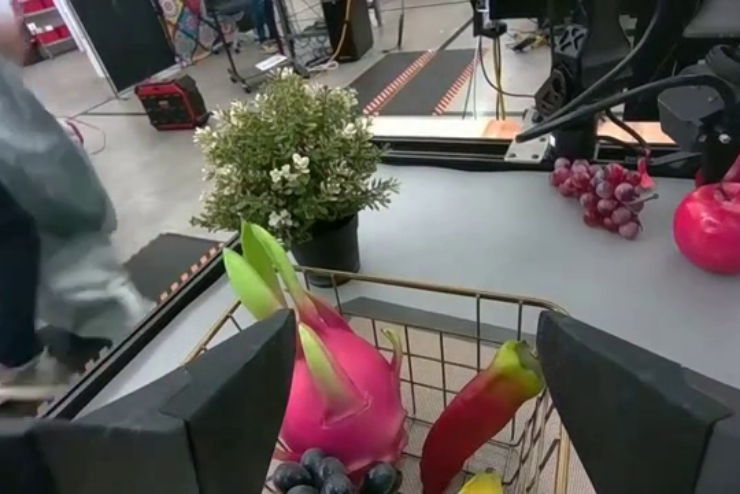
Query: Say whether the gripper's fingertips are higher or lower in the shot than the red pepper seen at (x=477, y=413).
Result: Higher
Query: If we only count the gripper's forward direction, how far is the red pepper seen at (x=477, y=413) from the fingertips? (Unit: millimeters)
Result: Roughly 119 mm
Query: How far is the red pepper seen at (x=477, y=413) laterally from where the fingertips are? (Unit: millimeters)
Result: 49 mm right
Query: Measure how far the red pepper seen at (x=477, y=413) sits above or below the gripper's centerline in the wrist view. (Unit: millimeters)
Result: 126 mm down
